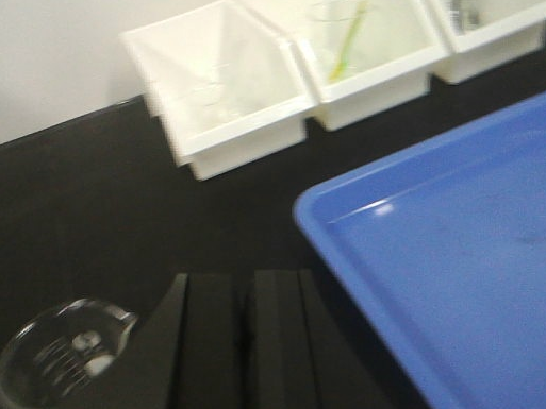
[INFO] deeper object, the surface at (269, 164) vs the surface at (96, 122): The surface at (96, 122).
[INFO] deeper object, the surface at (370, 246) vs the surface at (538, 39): The surface at (538, 39).
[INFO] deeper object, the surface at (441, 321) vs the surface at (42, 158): The surface at (42, 158).
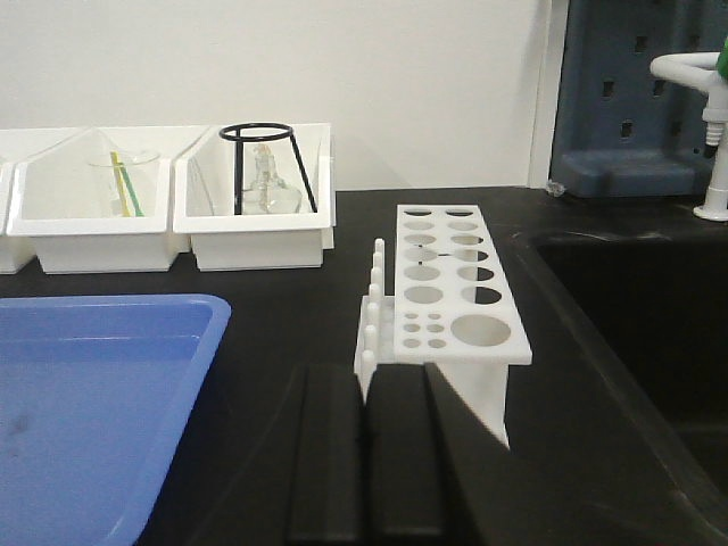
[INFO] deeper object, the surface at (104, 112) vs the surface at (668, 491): The surface at (104, 112).
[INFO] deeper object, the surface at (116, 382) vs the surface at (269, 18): The surface at (269, 18).
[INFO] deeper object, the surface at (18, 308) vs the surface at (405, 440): The surface at (18, 308).
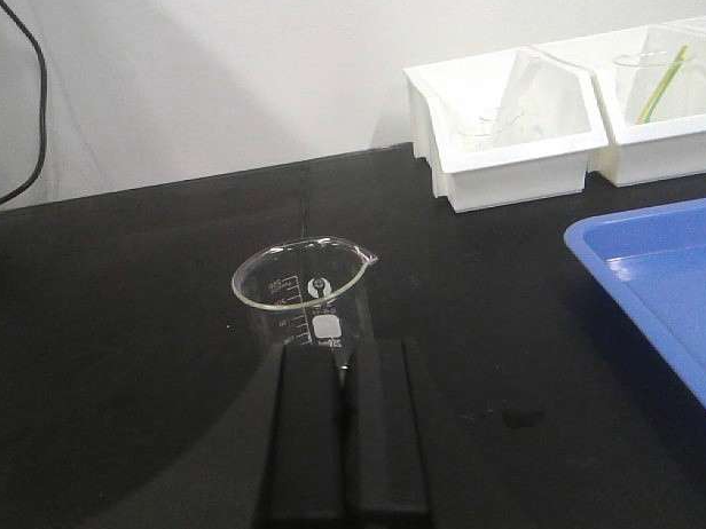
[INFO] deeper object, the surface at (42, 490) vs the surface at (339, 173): The surface at (339, 173).
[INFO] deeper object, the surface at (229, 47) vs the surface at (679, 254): The surface at (229, 47).
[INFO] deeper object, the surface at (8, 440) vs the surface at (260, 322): The surface at (8, 440).
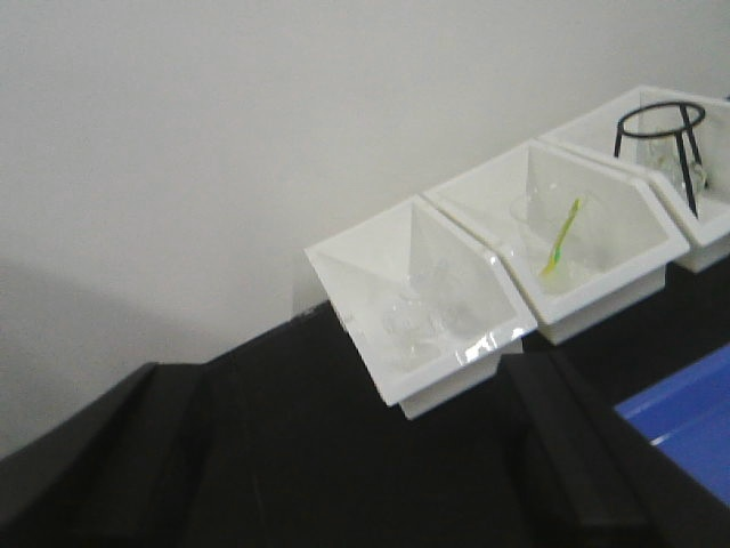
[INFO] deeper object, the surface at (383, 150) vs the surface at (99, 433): The surface at (383, 150).
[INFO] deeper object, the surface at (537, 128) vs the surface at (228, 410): The surface at (537, 128).
